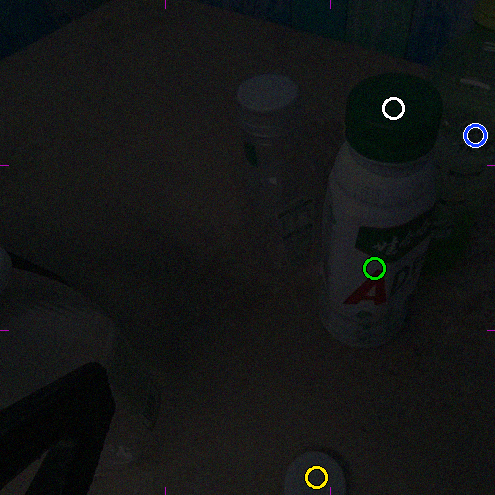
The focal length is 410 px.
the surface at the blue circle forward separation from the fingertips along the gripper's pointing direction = 15 cm
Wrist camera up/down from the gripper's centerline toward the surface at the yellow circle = Down
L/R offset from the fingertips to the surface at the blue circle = Right 9 cm
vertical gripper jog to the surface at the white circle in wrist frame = Up 5 cm
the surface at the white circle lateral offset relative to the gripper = Right 3 cm
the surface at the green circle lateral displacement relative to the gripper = Right 4 cm
